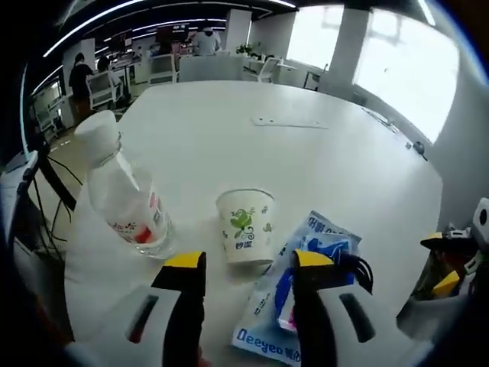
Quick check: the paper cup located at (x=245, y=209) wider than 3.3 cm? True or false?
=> True
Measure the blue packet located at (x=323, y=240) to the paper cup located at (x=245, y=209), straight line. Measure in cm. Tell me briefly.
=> About 11.0 cm.
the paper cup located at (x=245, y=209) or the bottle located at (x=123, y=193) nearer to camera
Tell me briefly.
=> The bottle is in front.
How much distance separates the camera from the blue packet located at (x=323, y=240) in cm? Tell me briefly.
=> The camera is 18.3 cm from the blue packet located at (x=323, y=240).
